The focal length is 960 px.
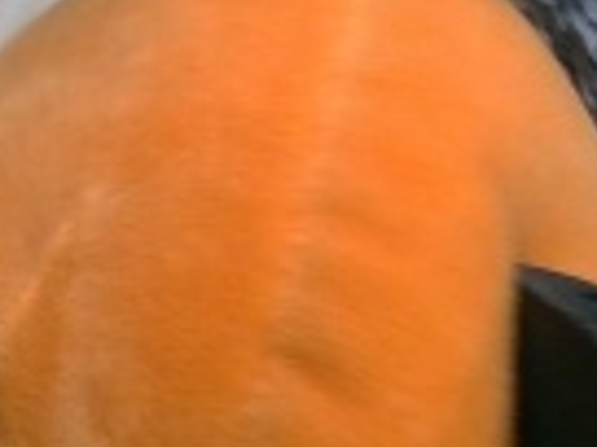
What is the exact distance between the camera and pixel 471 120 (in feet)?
0.322

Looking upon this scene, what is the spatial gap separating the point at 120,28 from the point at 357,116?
27mm

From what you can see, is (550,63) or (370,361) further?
(550,63)

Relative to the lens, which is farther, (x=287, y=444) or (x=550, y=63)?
(x=550, y=63)

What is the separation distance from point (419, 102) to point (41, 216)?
0.038 m

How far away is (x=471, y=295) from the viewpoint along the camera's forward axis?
92 millimetres

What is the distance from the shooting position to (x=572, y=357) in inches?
3.51

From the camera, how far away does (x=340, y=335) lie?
0.083 metres

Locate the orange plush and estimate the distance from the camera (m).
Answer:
(248, 247), 0.084 m

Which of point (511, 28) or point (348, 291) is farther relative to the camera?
point (511, 28)

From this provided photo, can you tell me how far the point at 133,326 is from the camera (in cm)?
8.2

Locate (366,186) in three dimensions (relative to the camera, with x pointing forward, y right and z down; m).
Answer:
(0.089, 0.006, -0.003)

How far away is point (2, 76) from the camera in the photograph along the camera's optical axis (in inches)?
4.10

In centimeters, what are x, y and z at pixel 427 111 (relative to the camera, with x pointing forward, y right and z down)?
(9.5, 1.2, -1.1)

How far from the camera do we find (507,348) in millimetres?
95

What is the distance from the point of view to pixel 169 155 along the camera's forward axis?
8.8 cm
